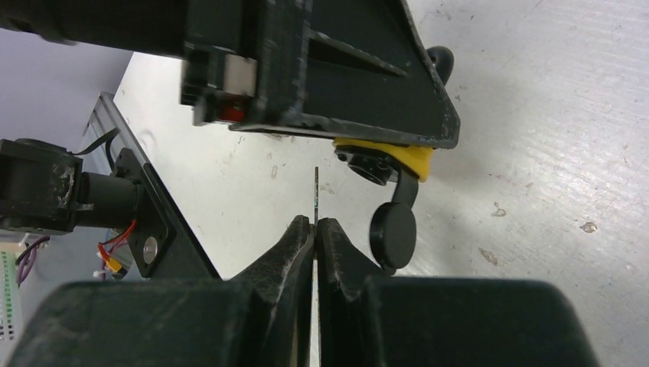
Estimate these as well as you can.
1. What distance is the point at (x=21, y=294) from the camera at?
Approximately 61.5 cm
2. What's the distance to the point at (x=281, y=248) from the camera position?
Approximately 10.3 cm
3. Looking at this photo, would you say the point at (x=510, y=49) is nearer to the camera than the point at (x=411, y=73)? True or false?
False
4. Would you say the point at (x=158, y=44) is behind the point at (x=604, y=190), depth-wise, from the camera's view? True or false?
False
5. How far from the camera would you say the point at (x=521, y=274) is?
Approximately 16.1 cm
